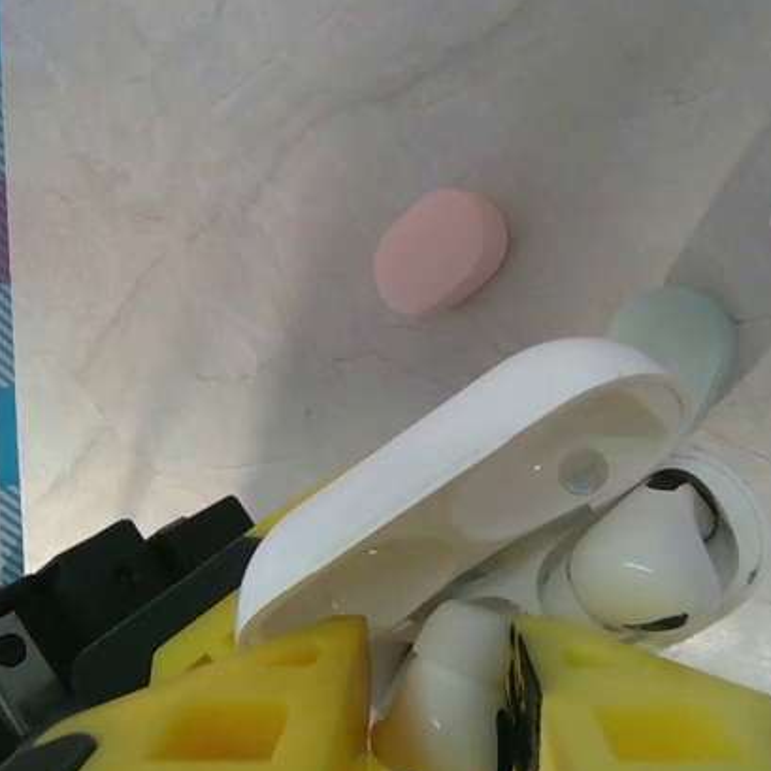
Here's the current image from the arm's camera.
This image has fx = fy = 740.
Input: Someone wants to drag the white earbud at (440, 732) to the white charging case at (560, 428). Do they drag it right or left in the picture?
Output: right
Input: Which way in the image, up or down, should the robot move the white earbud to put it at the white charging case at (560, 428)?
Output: up
